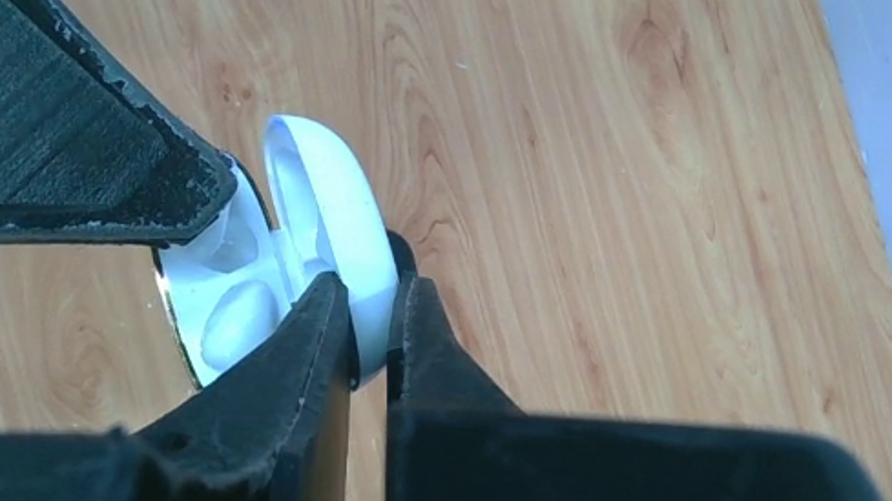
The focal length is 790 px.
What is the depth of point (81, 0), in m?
0.401
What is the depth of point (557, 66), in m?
0.490
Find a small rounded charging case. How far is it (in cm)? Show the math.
Pixel: (238, 277)
Edge pixels: (157, 254), (386, 243)
Apparent size = √((386 − 157)² + (254 − 243)²) = 229 px
Actual size ≈ 4.2 cm
Depth = focal length × actual size / apparent size = 790 × 4.2 / 229 = 14.5 cm
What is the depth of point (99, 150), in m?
0.116
